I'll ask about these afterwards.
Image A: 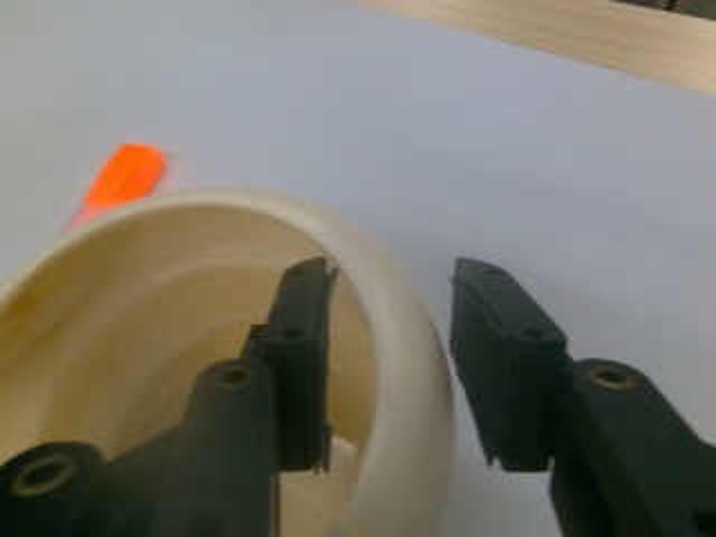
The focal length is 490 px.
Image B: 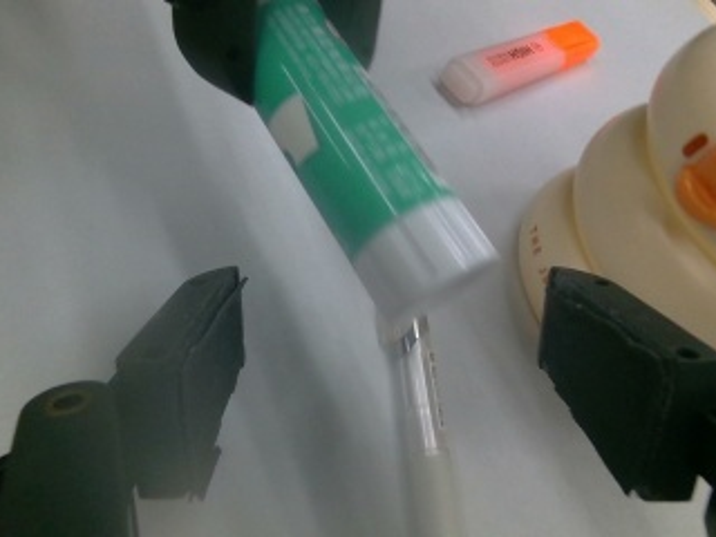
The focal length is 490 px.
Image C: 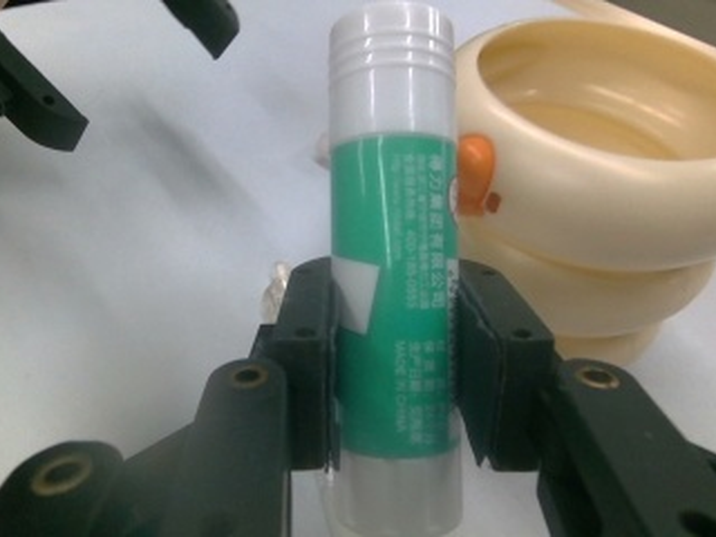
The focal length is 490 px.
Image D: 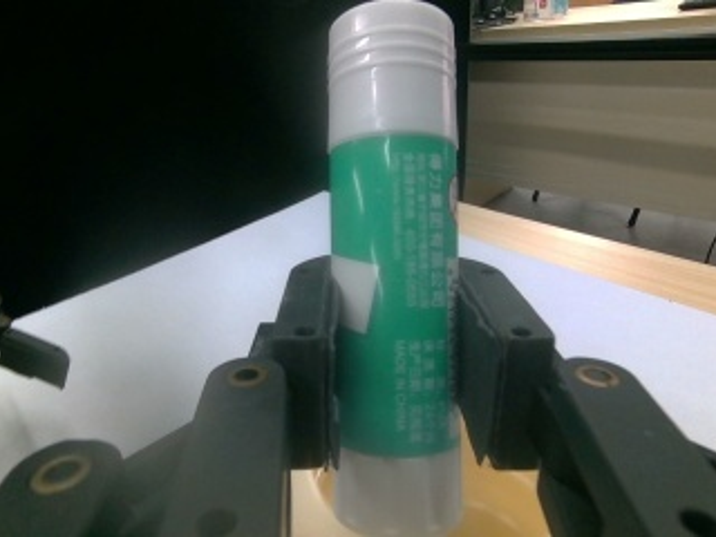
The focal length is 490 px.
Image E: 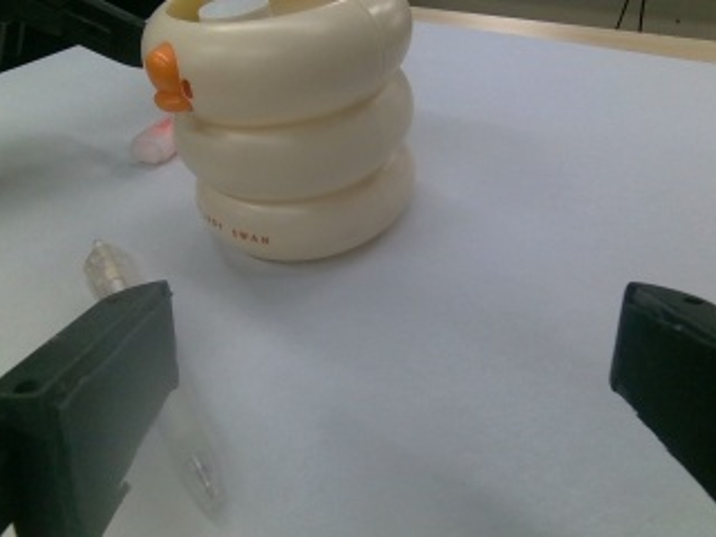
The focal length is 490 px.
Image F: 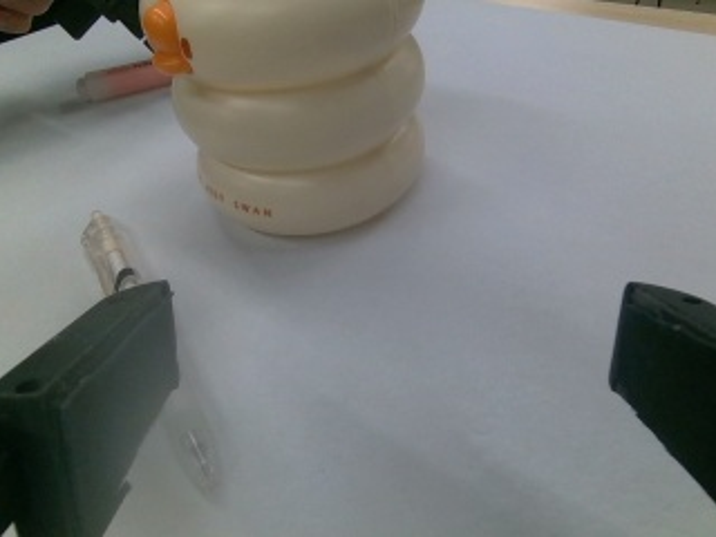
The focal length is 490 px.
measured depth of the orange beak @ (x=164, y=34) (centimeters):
14.8
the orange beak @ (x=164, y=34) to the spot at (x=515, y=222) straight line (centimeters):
14.5
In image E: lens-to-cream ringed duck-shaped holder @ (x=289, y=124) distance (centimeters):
16.7
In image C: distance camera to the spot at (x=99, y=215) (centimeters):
23.3
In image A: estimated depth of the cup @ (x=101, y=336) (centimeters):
12.4
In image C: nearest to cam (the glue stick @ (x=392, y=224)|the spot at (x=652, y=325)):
glue stick @ (x=392, y=224)
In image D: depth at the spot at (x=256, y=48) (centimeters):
72.7
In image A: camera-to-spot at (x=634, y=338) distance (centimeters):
18.1
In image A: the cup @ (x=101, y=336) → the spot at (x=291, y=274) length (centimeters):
6.4
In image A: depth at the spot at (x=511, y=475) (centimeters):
16.0
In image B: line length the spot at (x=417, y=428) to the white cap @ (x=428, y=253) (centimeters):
8.2
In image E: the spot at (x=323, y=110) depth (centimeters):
16.5
